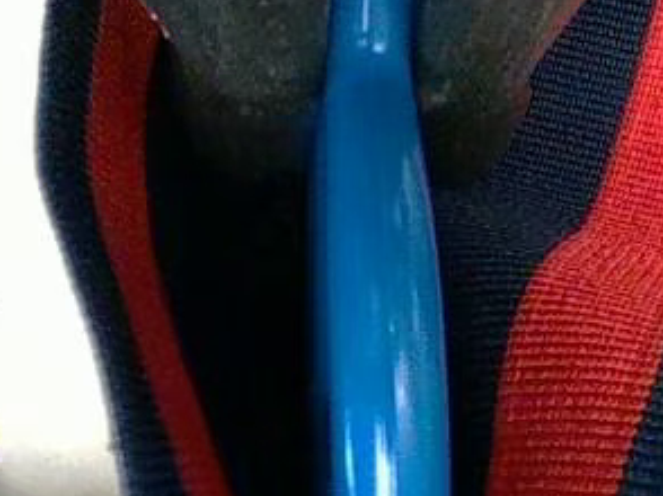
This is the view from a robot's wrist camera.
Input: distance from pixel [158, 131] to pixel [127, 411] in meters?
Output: 0.025 m.
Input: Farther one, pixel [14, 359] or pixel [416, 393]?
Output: Pixel [14, 359].
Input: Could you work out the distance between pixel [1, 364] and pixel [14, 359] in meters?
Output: 0.020 m.
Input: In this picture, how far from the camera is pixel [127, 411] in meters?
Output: 0.074 m.
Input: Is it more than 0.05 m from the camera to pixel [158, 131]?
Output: Yes.
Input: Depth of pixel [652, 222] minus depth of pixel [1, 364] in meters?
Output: -1.013 m.
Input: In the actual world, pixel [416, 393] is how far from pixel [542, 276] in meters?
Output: 0.025 m.
